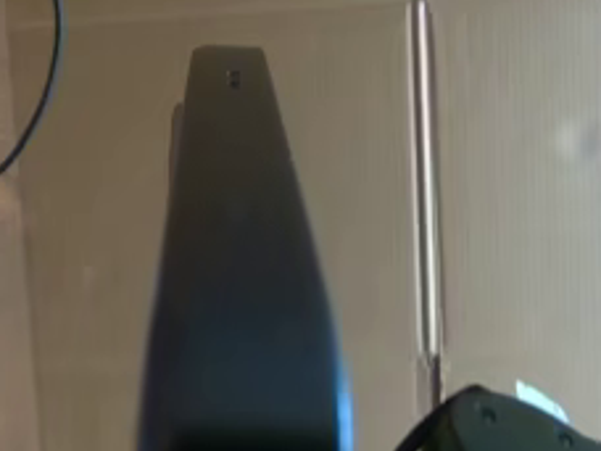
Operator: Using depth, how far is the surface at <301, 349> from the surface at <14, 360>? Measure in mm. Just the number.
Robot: 823
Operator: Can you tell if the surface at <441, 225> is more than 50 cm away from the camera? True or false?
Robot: True.
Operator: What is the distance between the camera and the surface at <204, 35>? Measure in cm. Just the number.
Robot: 90.9
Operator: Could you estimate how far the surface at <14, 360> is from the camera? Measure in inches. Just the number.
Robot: 32.5
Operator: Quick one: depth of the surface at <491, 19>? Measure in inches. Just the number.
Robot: 36.5
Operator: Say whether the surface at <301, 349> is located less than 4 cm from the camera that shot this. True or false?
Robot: False.
